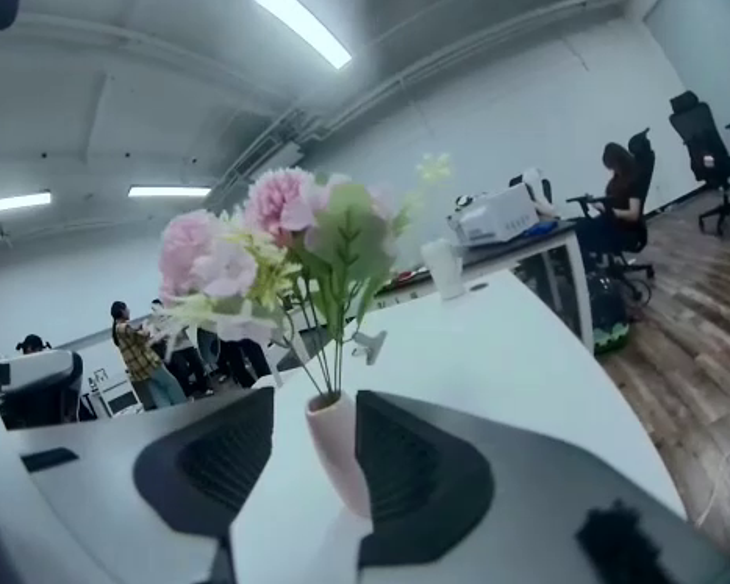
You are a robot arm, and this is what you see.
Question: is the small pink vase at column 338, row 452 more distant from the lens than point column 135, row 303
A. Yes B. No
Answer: B. No

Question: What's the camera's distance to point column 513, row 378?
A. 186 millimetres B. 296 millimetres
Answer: B. 296 millimetres

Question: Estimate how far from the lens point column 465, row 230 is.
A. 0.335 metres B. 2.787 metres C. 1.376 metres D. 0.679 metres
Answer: C. 1.376 metres

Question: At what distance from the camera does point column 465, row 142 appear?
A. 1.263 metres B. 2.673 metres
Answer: B. 2.673 metres

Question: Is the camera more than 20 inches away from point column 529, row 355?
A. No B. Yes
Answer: A. No

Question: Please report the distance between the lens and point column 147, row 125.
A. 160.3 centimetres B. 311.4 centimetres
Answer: A. 160.3 centimetres

